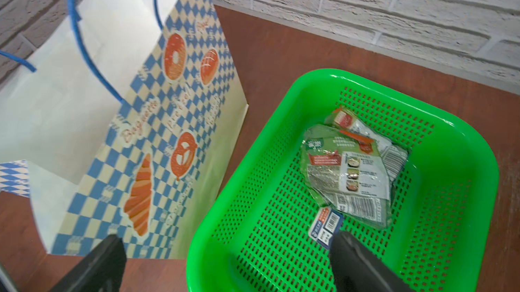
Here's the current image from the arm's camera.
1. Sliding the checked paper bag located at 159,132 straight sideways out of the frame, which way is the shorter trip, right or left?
left
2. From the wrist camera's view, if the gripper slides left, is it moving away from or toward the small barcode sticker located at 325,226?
away from
